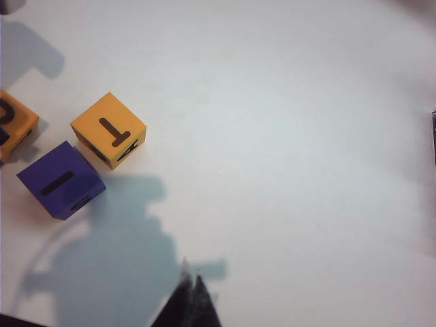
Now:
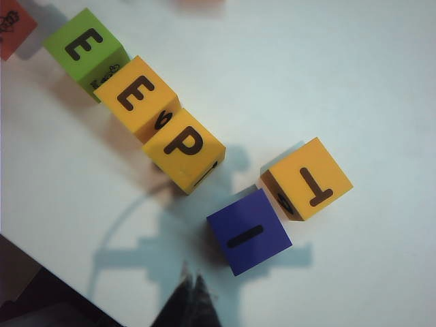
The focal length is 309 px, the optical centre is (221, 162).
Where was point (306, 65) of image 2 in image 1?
[105, 39]
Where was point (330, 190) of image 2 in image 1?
[128, 132]
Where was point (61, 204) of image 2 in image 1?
out of view
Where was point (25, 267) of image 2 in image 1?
out of view
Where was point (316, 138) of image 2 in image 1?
[109, 93]
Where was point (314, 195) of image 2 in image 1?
[115, 138]
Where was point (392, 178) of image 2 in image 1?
[192, 121]
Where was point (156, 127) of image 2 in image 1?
out of view
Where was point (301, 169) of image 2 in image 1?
[100, 120]
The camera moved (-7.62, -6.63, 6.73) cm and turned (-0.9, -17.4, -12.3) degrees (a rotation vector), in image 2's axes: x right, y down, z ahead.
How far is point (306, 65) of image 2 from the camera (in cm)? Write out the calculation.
In image 1: (105, 39)
Lens distortion: small
Without the rotation = (105, 39) rotated by (0.9, 17.4, 12.3) degrees = (230, 29)
Disparity in x = 230 - 306 = -76 px
Pixels from centre = 230 - 221 = 9 px
Depth = (focal length × move right - pixels from centre × move ahead) / disparity = (309 × (-7.62) - 9 × 6.73) / (-76) = (-2354.58 - 60.57) / (-76) = -2415.15 / (-76) = 31.8 cm
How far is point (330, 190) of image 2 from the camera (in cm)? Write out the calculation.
In image 1: (128, 132)
Lens distortion: small
Without the rotation = (128, 132) rotated by (0.9, 17.4, 12.3) degrees = (232, 120)
Disparity in x = 232 - 330 = -98 px
Pixels from centre = 232 - 221 = 11 px
Depth = (focal length × move right - pixels from centre × move ahead) / disparity = (309 × (-7.62) - 11 × 6.73) / (-98) = (-2354.58 - 74.03) / (-98) = -2428.61 / (-98) = 24.8 cm
